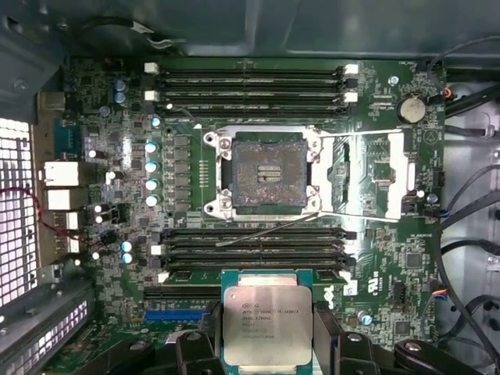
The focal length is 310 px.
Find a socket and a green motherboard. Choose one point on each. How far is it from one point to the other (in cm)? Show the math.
Socket: pixel (262, 176), depth: about 24.7 cm
Green motherboard: pixel (391, 258), depth: about 25.7 cm
Gap across the image: about 12.8 cm
Depth gap = 25.7 - 24.7 = 1.0 cm
Total distance = sqrt(gap across the image^2 + depth gap^2) = sqrt(12.8^2 + 1.0^2) = 12.8 cm
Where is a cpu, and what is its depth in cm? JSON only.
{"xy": [267, 323], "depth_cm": 14.6}
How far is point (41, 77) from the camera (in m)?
0.184
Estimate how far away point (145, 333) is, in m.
0.227
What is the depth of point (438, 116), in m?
0.250
